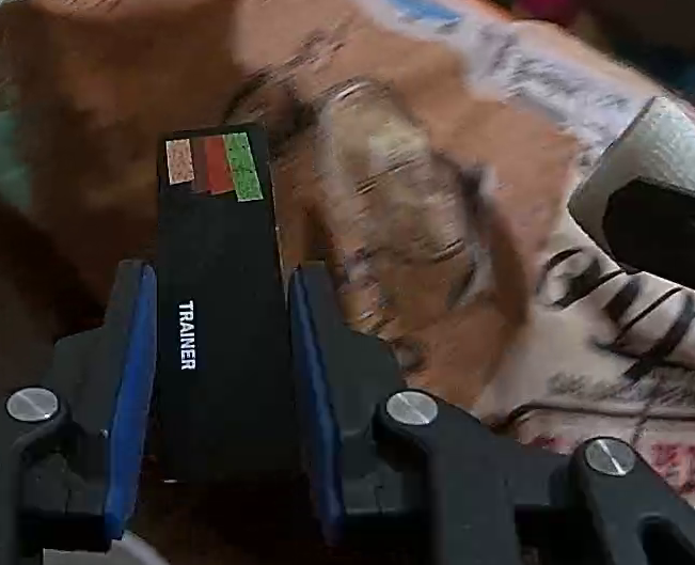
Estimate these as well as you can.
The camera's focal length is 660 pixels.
<question>How much distance separates the camera from pixel <15, 444>, in cm? Leave out the unit.</question>
<answer>7.2</answer>
<question>Measure pixel <8, 38> to the flat black rectangular box near <222, 275>, straight line. (in cm) Leave out the unit.</question>
<answer>46.6</answer>
<question>Tell me how far into the scene the flat black rectangular box near <222, 275> sits, measured from the camera. (in cm) Leave out the unit.</question>
<answer>12.5</answer>
<question>Distance from pixel <222, 113> to pixel <548, 175>, in cm? Leave out the unit.</question>
<answer>25.0</answer>
<question>From this vantage point, how far off is pixel <222, 113>, in cm? Leave out the unit.</question>
<answer>42.0</answer>
